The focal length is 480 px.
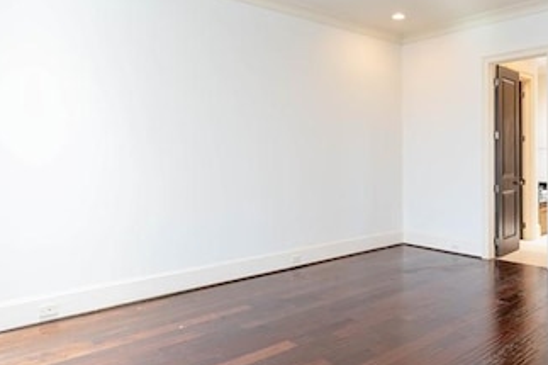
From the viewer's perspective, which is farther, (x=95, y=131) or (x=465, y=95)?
(x=465, y=95)

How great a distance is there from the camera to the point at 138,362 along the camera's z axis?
10.6 ft

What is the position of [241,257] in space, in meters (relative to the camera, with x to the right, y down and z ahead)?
(-0.30, 0.79, 5.16)

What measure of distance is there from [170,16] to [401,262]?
3.58 meters

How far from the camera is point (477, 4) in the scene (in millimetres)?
5024

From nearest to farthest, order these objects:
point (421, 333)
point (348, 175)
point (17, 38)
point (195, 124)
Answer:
point (421, 333)
point (17, 38)
point (195, 124)
point (348, 175)

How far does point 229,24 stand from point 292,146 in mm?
1440

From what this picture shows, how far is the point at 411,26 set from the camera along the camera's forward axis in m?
5.98

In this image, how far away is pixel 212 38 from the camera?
493 cm

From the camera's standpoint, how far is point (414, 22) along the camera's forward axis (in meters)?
5.83

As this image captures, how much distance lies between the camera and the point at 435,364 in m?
2.78

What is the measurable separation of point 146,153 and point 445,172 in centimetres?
364

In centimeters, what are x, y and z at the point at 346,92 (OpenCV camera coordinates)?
(95, -114, 600)

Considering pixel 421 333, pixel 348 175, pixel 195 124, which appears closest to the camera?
pixel 421 333

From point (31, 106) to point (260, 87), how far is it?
210cm

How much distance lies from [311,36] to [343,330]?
3.54 metres

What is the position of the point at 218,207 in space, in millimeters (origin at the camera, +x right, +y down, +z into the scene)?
(-521, 261, 5014)

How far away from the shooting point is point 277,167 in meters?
5.41

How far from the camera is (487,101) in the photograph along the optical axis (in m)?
5.45

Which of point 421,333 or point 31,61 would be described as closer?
point 421,333

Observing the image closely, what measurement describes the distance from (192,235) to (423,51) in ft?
12.7

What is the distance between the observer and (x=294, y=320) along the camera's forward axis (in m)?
3.80

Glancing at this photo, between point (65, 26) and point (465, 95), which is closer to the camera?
point (65, 26)
